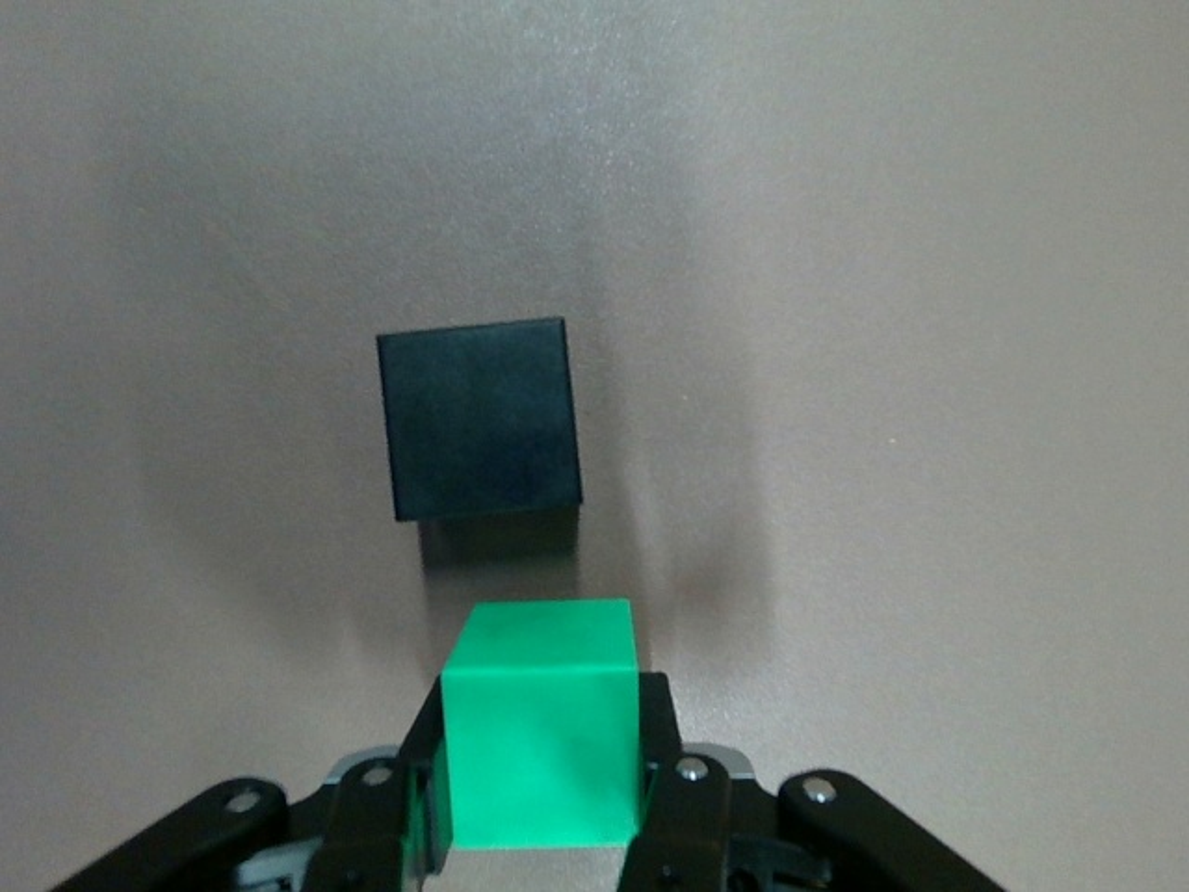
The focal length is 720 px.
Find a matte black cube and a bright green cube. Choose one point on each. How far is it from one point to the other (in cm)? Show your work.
Matte black cube: pixel (482, 415), depth ≈ 12.5 cm
Bright green cube: pixel (547, 729), depth ≈ 12.2 cm
Difference across the image ≈ 5.5 cm
Depth difference = 12.5 − 12.2 = 0.3 cm
Straight-line distance = √(difference across the image² + depth difference²) = √(5.5² + 0.3²) = 5.5 cm
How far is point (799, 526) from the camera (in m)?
0.167
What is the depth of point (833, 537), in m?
0.168
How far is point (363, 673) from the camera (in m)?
0.164
